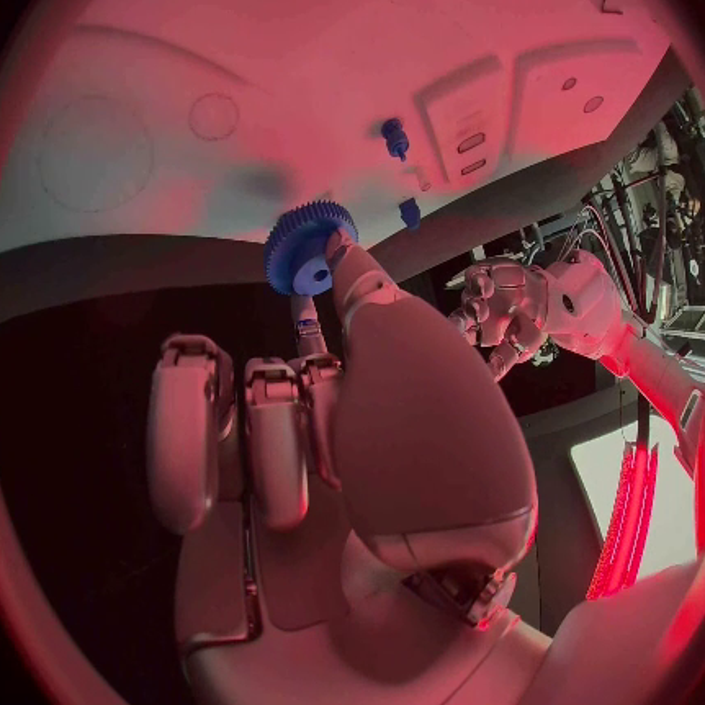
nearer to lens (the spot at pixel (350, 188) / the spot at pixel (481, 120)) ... spot at pixel (481, 120)
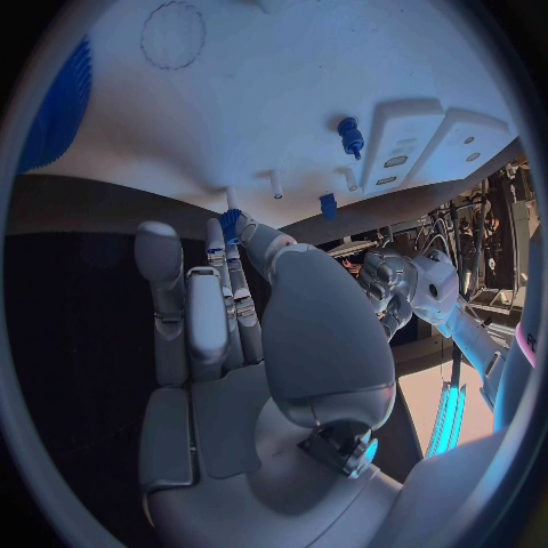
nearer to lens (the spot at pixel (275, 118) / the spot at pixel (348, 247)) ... spot at pixel (275, 118)
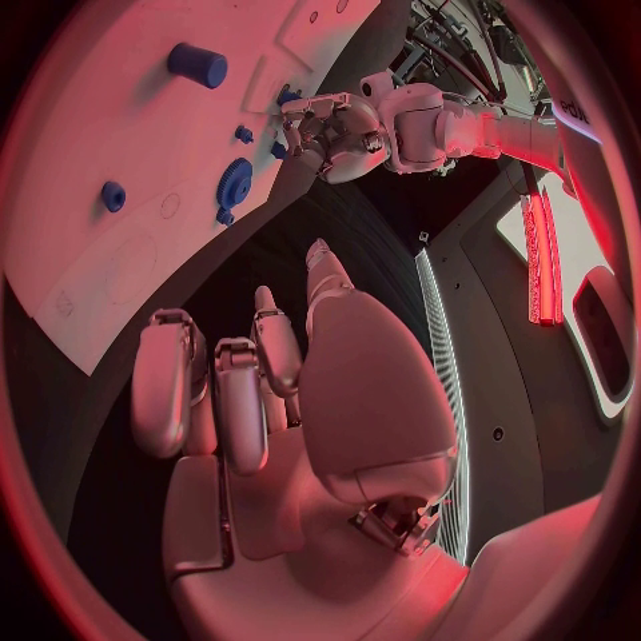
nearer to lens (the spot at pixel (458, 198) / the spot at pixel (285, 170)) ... spot at pixel (285, 170)
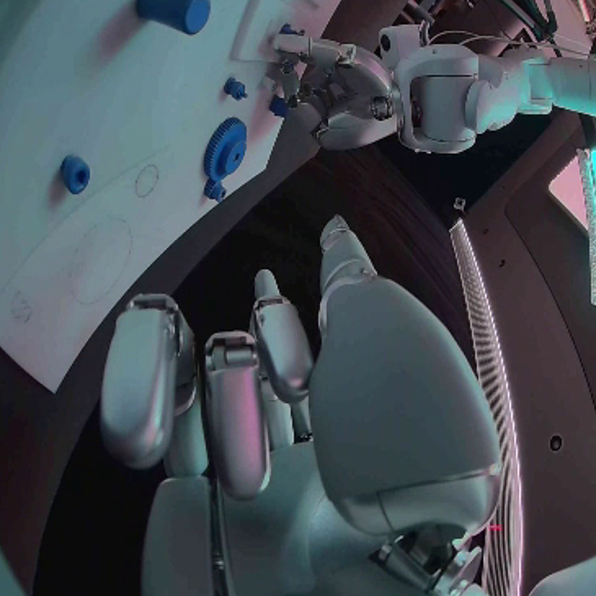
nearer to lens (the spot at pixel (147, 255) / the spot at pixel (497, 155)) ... spot at pixel (147, 255)
